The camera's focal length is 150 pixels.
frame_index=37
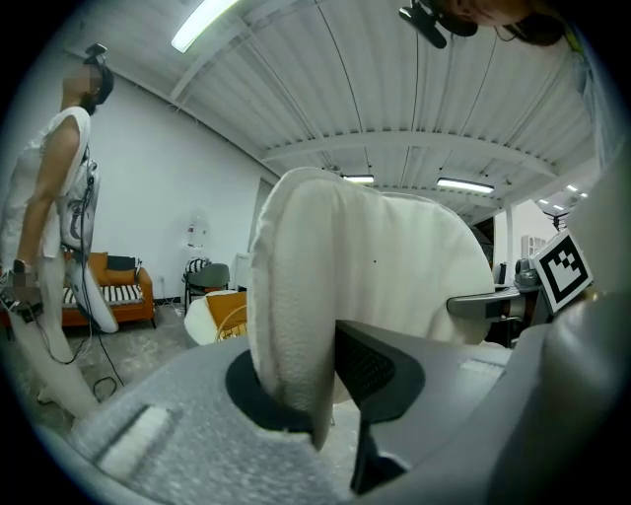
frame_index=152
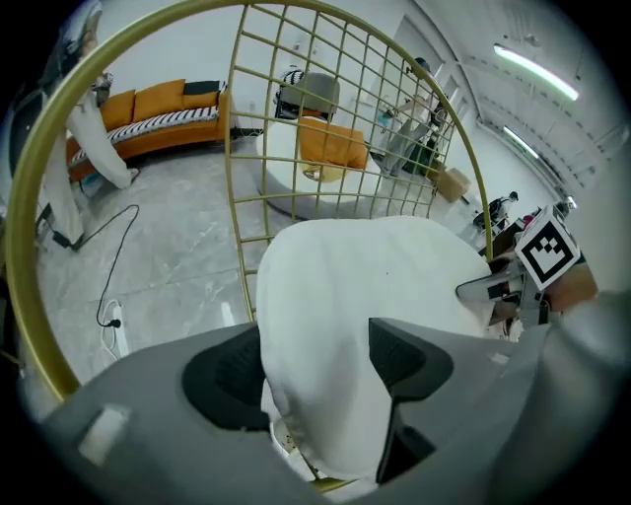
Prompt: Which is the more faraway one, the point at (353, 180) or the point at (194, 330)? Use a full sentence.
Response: Of the point at (353, 180) and the point at (194, 330), the more remote from the camera is the point at (353, 180).

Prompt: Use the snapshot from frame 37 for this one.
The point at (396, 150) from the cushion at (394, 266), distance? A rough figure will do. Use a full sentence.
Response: The cushion at (394, 266) lies at a distance from the point at (396, 150) of about 9 ft.

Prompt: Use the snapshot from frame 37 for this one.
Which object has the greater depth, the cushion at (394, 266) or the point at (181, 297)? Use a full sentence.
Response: Between the cushion at (394, 266) and the point at (181, 297), the one lying at greater depth is the point at (181, 297).

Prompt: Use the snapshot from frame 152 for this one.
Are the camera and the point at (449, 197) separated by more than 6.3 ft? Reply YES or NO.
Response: YES.

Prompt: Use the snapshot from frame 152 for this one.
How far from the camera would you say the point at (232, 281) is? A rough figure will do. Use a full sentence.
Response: The point at (232, 281) sits 2 ft from the camera.

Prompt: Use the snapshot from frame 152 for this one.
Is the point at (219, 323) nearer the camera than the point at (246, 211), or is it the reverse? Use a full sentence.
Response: Comparing how far the point at (219, 323) and the point at (246, 211) are from the camera, the nearer is the point at (219, 323).

